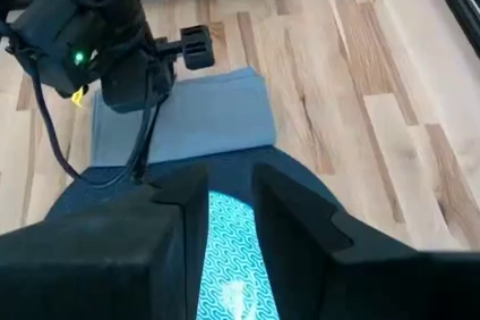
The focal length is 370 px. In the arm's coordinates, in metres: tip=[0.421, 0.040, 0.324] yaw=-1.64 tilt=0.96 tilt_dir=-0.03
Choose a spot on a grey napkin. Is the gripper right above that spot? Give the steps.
Grey napkin: at (216, 115)
Going straight down, the gripper lands at: (225, 315)
Error right in the picture ~ -0.002 m
Error up in the picture ~ 0.234 m
Picture right, in the arm's axes = (cos(yaw), sin(yaw)) = (cos(-1.64), sin(-1.64)) = (-0.069, -0.998)
Picture up, in the arm's axes = (-sin(yaw), cos(yaw)) = (0.998, -0.069)
Move = error right * picture right + error up * picture up = -0.002 * (-0.069, -0.998) + 0.234 * (0.998, -0.069) = (0.234, -0.014) m
Target = tip + move = (0.421, 0.040) + (0.234, -0.014) = (0.655, 0.026) m
Distance to move = sqrt(0.234**2 + (-0.014)**2) = 0.234 m
Lined up (within 0.02 m)? 0.234 >= 0.02, so no
